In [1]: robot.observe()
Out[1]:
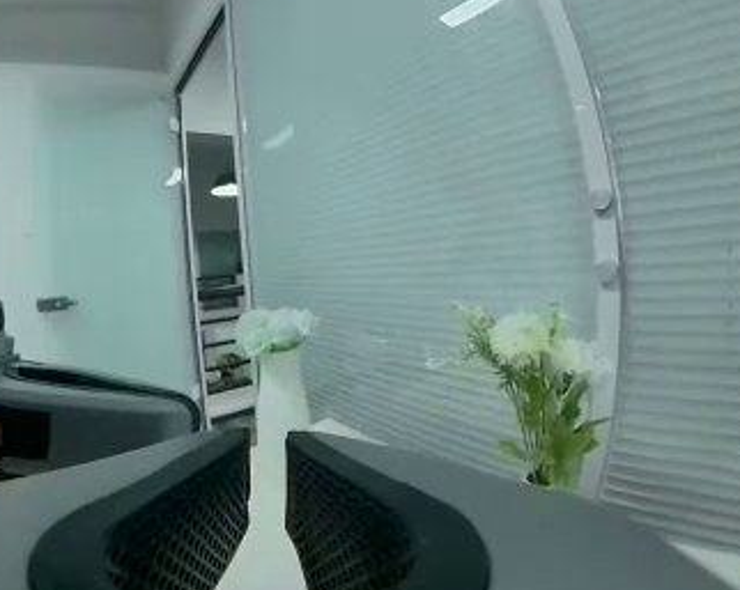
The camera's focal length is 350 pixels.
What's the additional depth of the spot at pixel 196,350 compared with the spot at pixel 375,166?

1128 mm

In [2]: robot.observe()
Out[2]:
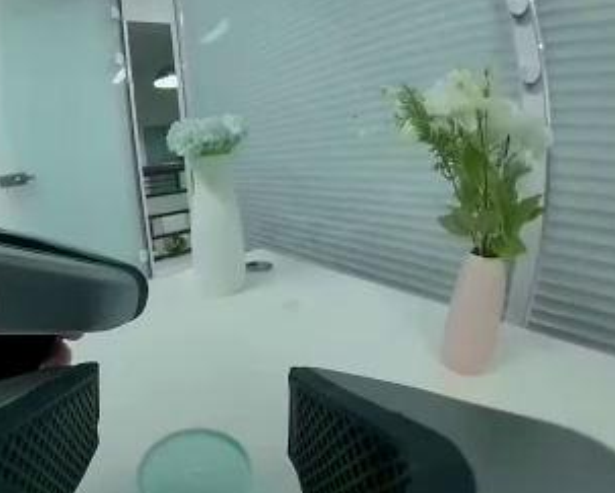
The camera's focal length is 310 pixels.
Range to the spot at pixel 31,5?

1001 mm

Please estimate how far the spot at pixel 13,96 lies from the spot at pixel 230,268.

1868 mm

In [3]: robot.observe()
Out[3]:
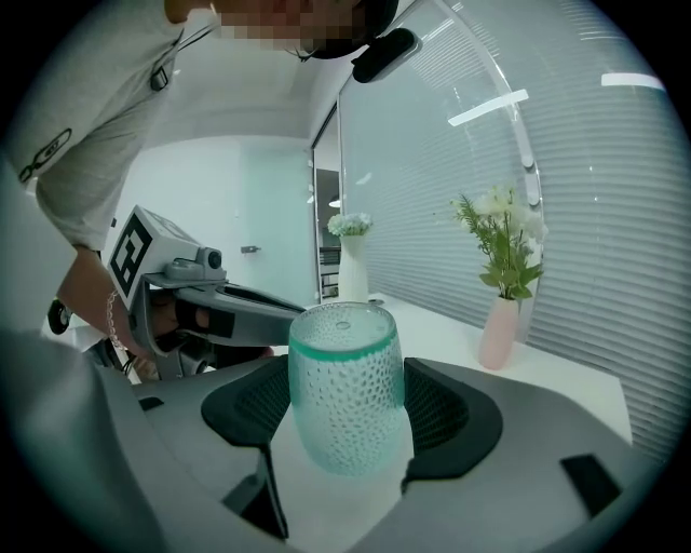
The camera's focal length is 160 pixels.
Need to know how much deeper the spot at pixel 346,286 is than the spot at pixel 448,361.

222 mm

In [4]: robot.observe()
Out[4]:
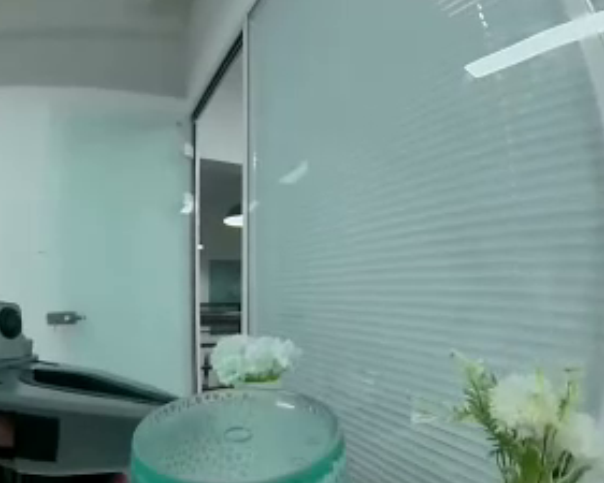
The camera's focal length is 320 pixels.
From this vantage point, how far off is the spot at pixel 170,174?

2018 mm

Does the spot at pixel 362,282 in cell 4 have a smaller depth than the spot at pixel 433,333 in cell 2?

No

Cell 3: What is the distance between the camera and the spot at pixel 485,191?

353 mm

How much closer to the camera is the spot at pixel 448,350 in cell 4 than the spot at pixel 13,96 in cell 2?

549 mm

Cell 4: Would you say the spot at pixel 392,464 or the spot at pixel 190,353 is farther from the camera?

The spot at pixel 190,353

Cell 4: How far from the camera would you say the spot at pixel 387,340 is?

638 mm

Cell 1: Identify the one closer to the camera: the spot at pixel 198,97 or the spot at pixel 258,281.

The spot at pixel 258,281

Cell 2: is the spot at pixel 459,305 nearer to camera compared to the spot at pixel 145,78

Yes

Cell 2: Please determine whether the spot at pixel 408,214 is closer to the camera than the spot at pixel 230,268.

No

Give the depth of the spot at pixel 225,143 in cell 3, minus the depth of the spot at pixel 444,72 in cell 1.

779 mm

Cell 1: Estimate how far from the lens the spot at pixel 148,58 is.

1623 mm

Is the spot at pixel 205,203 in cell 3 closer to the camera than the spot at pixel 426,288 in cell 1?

No

